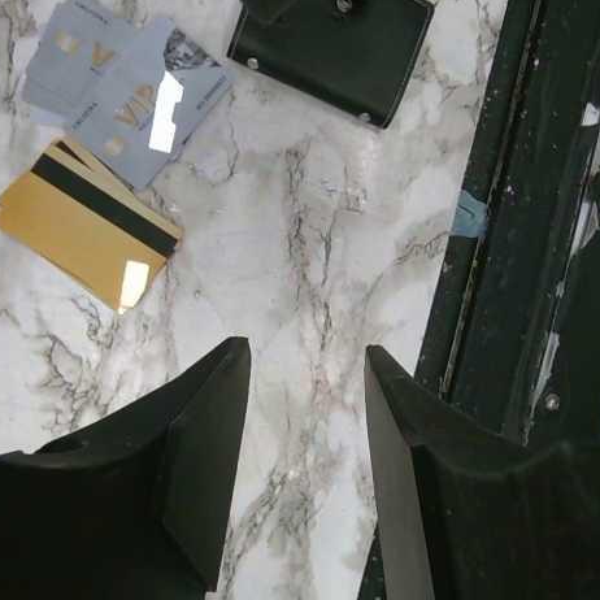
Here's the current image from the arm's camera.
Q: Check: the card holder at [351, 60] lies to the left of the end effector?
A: Nope.
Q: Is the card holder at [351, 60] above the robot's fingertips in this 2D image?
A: Yep.
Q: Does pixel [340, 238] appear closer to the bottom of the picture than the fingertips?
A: Nope.
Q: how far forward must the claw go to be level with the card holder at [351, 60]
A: About 21.7 cm along the axis.
